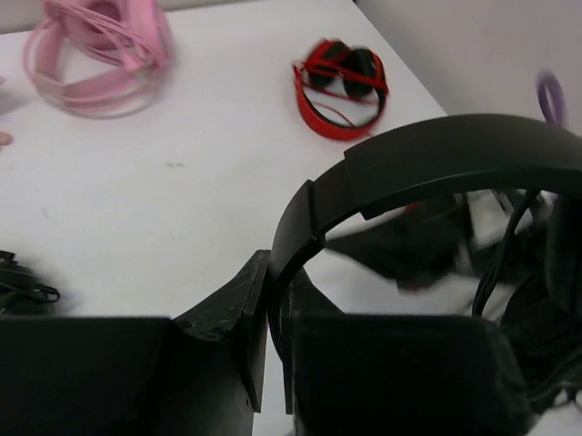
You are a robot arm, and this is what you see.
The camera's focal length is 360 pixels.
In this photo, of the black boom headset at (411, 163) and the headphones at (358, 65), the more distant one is the headphones.
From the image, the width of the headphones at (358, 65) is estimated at 0.162 metres.
